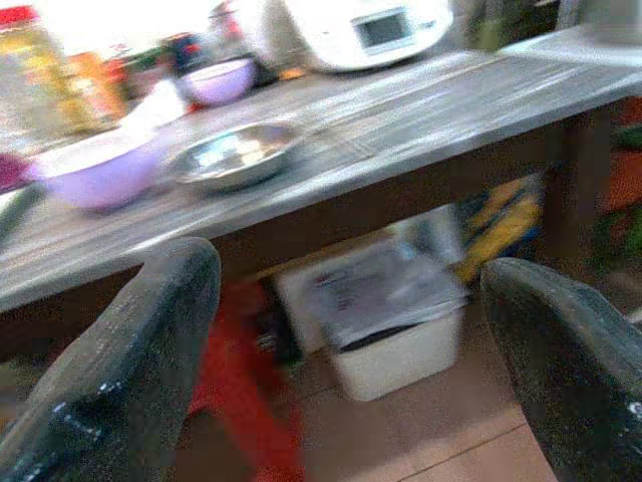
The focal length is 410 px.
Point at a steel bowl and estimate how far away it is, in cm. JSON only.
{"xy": [237, 158], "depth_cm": 51.6}
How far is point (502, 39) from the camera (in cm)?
100.3
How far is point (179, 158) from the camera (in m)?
0.49
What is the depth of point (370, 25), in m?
0.77
